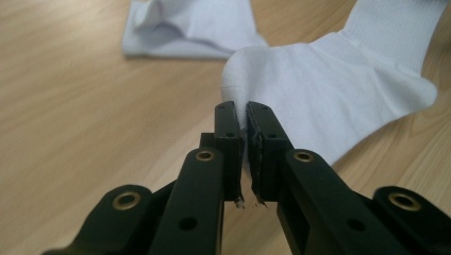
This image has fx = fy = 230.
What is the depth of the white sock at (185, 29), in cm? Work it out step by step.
True span ≈ 12.2 cm
Endpoints: (126, 29), (255, 29)
Apparent span = 255 - 126 = 129 px
Depth = focal length · true span / apparent span = 230 · 12.2 / 129 = 21.8 cm
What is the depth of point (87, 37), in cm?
21.3
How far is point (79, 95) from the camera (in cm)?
18.5
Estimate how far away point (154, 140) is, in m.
0.174
